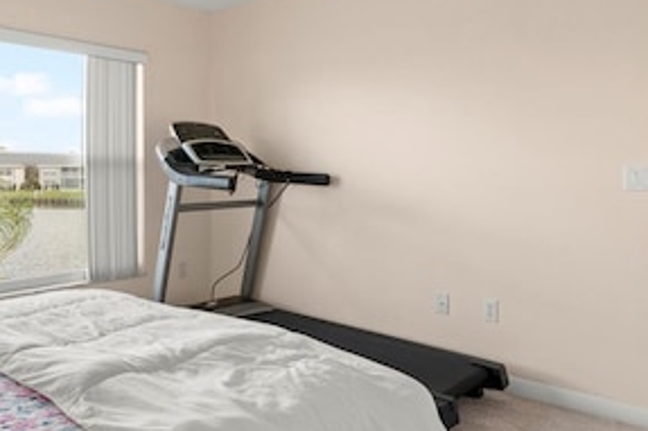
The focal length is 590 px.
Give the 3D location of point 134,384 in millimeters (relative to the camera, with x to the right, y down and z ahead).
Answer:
(-421, 365, 1264)

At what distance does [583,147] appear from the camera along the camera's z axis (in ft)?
9.50

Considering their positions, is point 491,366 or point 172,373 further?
point 491,366

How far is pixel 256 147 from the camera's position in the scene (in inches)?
163

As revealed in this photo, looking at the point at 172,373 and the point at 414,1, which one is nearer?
the point at 172,373

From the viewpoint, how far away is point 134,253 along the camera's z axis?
12.8ft

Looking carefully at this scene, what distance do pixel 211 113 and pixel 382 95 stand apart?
4.90 feet

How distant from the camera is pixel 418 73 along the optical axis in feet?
11.0

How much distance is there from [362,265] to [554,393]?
1.17 metres

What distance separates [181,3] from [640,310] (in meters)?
3.30

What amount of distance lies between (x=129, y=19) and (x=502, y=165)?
2522mm

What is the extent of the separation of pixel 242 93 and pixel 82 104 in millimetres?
1153

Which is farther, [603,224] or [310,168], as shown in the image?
[310,168]

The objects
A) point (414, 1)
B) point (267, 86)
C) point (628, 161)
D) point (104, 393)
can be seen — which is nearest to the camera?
point (104, 393)

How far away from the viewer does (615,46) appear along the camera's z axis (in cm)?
279

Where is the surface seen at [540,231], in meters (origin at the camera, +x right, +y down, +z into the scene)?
(1.01, 0.06, 3.05)

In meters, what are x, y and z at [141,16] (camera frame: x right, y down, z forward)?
(-1.28, -1.38, 3.81)

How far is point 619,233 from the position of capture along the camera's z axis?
2842 mm

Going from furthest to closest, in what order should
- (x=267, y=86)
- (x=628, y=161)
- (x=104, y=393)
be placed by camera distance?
(x=267, y=86), (x=628, y=161), (x=104, y=393)

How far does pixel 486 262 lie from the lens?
3217mm

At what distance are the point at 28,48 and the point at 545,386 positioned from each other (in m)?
3.37

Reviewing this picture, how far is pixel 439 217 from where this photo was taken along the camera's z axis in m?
3.35

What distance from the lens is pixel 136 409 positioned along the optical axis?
1163 millimetres
